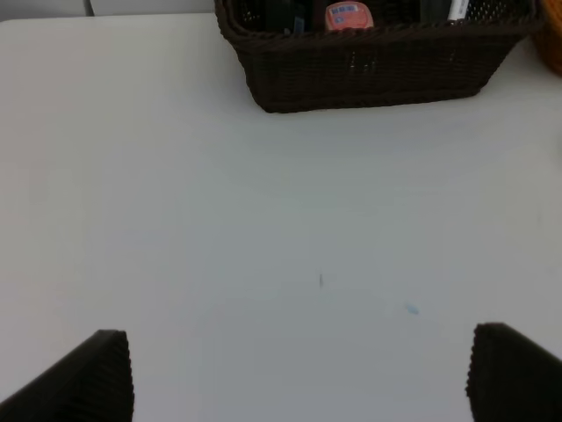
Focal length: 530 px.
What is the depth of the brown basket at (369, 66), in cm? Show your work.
Real span ≈ 17.7 cm
Opposite edges: (238, 56), (505, 56)
Span in the image = 505 - 238 = 267 px
Depth = focal length × real span / span in the image = 530 × 17.7 / 267 = 35.1 cm
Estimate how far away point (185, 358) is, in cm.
27.2
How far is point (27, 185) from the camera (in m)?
0.338
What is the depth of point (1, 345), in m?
0.273
